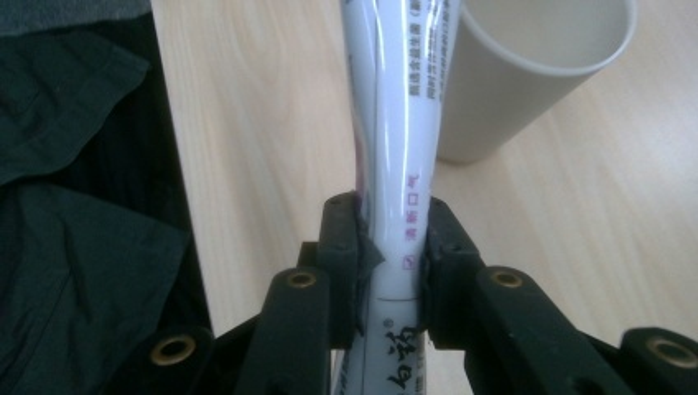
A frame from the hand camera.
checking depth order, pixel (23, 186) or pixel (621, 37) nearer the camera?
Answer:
pixel (621, 37)
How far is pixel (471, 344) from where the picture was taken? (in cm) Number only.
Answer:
7.2
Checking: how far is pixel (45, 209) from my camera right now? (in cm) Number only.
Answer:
29.9
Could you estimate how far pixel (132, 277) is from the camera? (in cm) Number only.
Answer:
29.4
